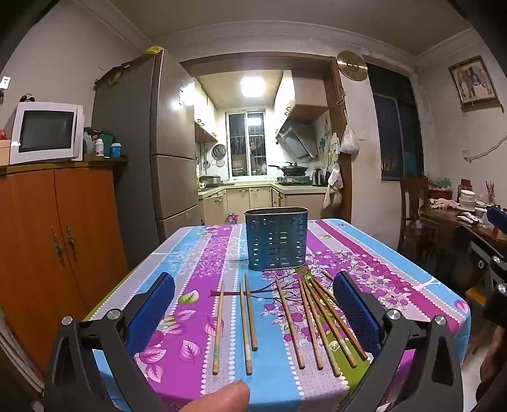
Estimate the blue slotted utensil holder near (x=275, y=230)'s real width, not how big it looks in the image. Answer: approximately 14.2 cm
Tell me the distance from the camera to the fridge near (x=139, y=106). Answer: approximately 84.9 cm
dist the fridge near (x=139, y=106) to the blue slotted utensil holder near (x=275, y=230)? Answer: approximately 104.0 cm
